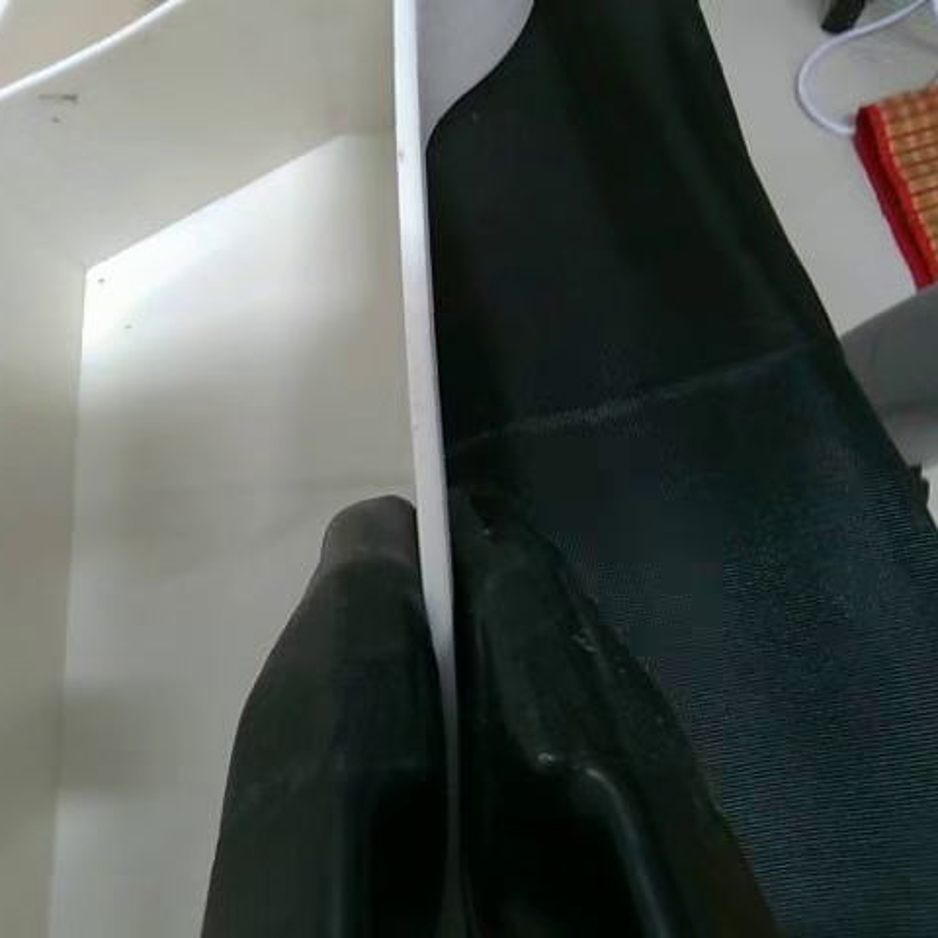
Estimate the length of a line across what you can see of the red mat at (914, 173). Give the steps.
Physical span ≈ 20.8 cm
Edge pixels: (914, 90), (914, 280)
Span in the image = 280 - 90 = 190 px
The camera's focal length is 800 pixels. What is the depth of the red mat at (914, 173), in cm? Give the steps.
Depth = focal length × physical span / span in the image = 800 × 20.8 / 190 = 87.6 cm
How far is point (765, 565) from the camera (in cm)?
11.6
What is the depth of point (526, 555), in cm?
7.1
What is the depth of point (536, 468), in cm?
13.4
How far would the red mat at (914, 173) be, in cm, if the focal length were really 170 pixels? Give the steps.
Depth = focal length × physical span / span in the image = 170 × 20.8 / 190 = 18.6 cm
